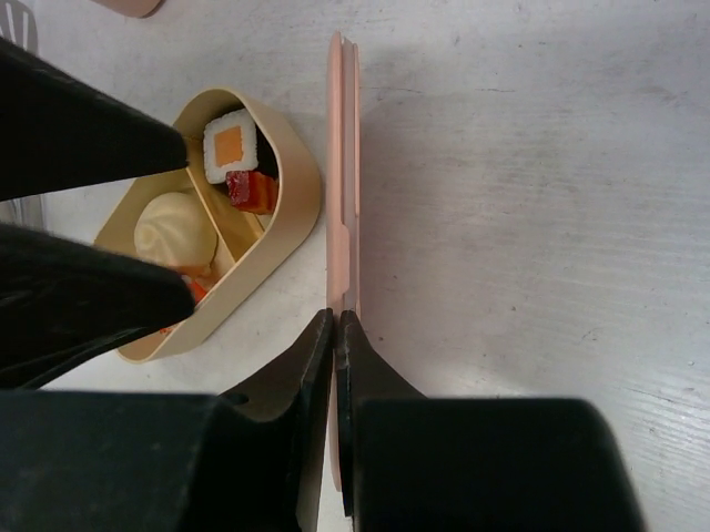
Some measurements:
[request] What distance separates point x=387, y=243 from the camera, in centimeters?
[reply] About 23.6 cm
[request] Figure out whether point x=61, y=295 or point x=396, y=311 is nearer the camera.
[reply] Point x=61, y=295
[request] Let me know the depth of point x=366, y=249. (Unit: centimeters)
[reply] About 24.3 cm
